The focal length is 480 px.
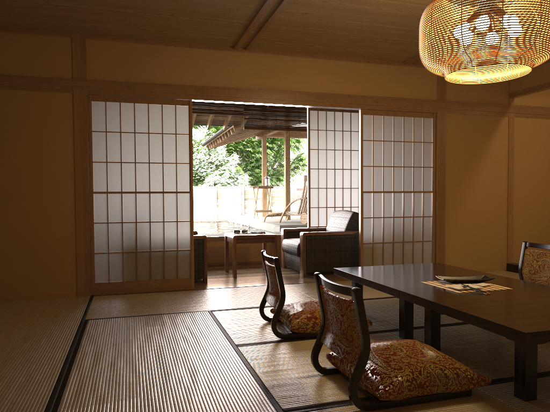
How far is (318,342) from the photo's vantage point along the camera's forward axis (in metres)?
2.48

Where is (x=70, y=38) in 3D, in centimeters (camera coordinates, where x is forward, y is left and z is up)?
(447, 192, 166)

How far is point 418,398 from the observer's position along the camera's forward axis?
7.06 ft

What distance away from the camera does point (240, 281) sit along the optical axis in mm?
5361

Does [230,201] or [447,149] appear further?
[230,201]

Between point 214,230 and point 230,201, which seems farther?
point 230,201

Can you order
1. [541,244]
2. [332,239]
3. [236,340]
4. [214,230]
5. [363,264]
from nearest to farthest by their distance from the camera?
[236,340]
[541,244]
[332,239]
[363,264]
[214,230]

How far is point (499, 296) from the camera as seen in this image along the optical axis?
2.77 m

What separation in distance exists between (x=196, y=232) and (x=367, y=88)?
2683 mm

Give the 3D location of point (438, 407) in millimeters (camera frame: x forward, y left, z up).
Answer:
(2113, -723, -855)

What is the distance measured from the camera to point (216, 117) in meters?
8.08

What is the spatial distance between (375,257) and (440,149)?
3.02 meters

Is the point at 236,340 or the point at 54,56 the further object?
the point at 54,56

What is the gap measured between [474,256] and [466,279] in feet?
9.78

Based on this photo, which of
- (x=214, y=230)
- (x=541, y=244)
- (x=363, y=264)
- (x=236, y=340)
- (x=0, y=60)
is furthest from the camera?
(x=214, y=230)

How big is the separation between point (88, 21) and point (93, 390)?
325cm

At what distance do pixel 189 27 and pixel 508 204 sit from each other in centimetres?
437

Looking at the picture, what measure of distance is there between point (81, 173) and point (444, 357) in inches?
143

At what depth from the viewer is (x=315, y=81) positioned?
520cm

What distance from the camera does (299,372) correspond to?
2.55m

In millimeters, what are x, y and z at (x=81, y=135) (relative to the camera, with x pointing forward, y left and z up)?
(4522, 1839, 761)

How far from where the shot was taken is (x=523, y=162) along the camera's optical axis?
6060mm

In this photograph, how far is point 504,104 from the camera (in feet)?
19.4
